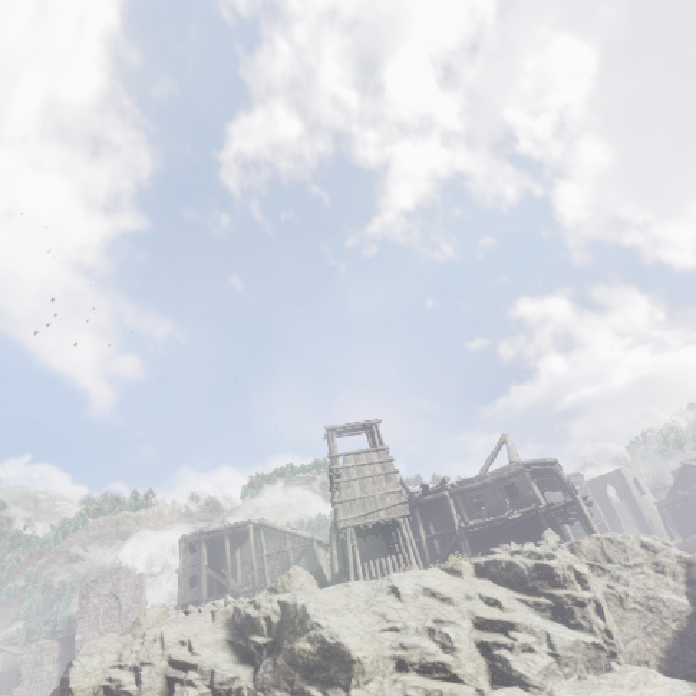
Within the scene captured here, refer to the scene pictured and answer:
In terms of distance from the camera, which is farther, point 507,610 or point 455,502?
point 455,502

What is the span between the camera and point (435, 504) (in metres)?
31.0

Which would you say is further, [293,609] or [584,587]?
[584,587]

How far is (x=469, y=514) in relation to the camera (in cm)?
2769

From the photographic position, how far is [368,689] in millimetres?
11652

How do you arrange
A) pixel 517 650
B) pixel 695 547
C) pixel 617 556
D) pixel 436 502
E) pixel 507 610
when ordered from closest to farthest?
pixel 517 650 → pixel 507 610 → pixel 617 556 → pixel 436 502 → pixel 695 547

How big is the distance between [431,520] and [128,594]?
1409 inches

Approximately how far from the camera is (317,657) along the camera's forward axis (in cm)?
1228

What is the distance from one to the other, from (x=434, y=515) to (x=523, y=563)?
47.7ft

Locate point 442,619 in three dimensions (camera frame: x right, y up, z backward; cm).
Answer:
(284, -822, -1351)

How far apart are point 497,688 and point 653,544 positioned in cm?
963

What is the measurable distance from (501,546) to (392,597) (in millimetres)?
7803

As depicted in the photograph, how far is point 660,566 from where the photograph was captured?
17219 mm

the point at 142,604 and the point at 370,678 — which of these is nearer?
the point at 370,678

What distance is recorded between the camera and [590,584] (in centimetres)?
1585

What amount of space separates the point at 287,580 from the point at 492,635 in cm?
962

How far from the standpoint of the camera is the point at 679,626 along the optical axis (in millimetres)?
16001

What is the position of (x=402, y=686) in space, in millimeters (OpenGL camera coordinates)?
(1467, -9141, -12042)

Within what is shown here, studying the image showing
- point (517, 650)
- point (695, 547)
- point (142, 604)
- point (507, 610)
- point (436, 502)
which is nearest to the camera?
point (517, 650)

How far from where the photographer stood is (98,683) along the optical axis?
13.8 m

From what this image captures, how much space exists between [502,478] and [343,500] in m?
12.0

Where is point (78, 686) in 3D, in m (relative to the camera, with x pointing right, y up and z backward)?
(-8.00, -10.19, -13.54)

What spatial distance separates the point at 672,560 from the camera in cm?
1749
